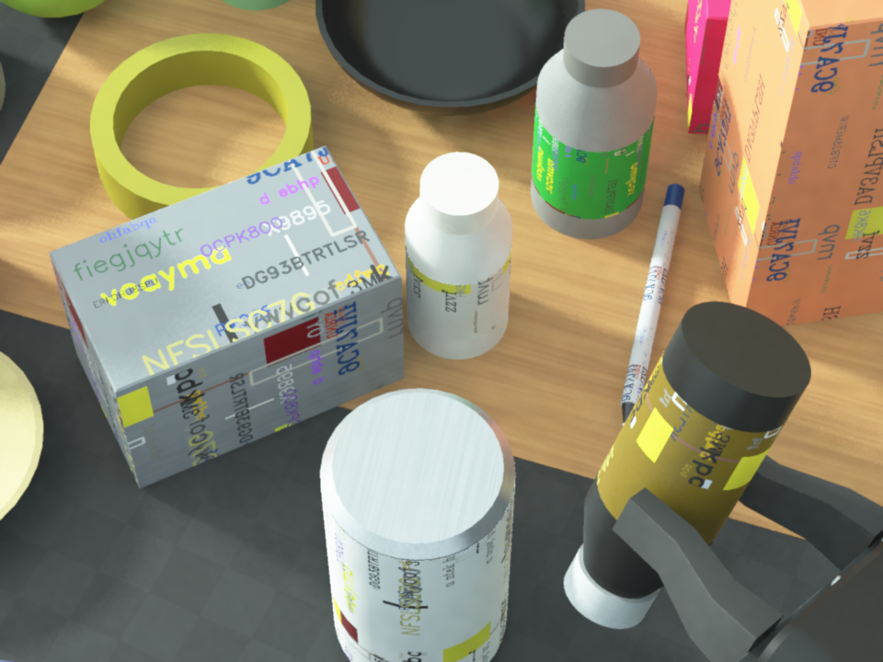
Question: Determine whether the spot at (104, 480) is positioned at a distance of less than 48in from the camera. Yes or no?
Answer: yes

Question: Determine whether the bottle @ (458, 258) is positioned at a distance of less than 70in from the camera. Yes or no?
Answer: yes

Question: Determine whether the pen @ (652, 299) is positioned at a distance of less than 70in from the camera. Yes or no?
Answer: yes

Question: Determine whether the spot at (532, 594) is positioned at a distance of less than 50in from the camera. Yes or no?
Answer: yes

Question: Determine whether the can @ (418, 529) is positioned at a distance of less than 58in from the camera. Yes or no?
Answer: yes

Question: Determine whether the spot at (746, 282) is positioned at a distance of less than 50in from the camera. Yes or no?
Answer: yes

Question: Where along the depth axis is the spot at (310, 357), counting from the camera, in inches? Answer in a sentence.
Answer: The spot at (310, 357) sits 32.3in from the camera.

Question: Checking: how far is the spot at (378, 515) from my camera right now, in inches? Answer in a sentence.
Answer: The distance from the camera to the spot at (378, 515) is 27.5in.

